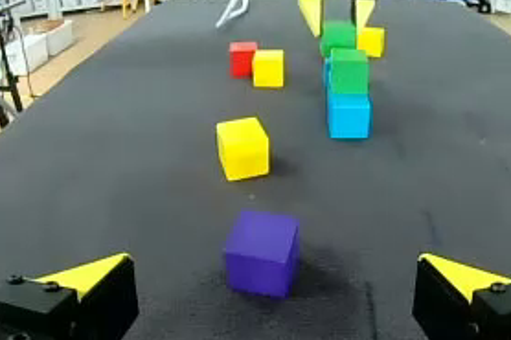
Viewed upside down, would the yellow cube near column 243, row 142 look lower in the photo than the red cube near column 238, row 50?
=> no
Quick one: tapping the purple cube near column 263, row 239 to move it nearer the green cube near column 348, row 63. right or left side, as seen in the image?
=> left
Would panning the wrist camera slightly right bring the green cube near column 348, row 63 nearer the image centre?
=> yes
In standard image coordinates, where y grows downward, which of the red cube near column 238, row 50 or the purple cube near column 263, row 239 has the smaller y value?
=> the red cube
